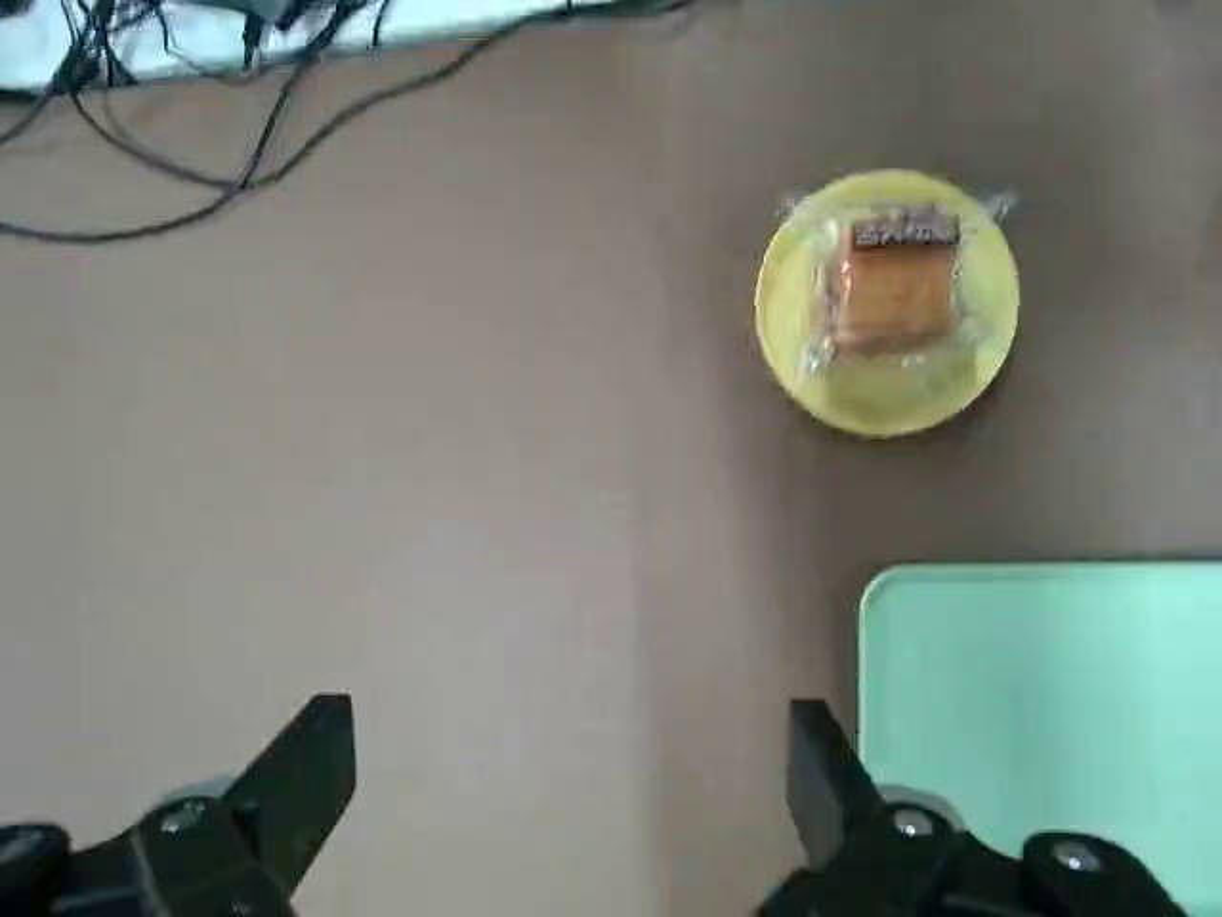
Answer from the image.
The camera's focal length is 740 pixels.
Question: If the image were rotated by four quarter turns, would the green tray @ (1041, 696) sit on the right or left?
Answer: Right

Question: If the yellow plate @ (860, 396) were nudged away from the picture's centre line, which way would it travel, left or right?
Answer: Right

